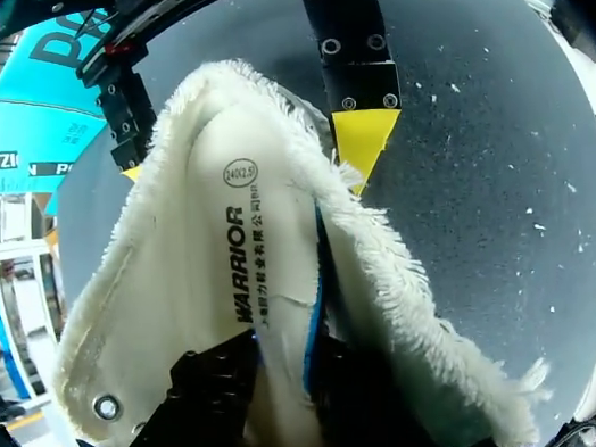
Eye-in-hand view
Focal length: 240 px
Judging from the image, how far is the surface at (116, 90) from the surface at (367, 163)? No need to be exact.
About 4 in
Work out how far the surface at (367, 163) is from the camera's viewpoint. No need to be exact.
About 3 in
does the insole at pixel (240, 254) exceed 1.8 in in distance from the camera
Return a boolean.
True
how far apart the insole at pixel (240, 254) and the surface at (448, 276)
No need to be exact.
About 4 in
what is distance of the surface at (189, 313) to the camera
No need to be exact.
About 4 in
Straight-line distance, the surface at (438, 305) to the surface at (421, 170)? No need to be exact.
About 2 in
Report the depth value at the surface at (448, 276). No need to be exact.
About 3 in
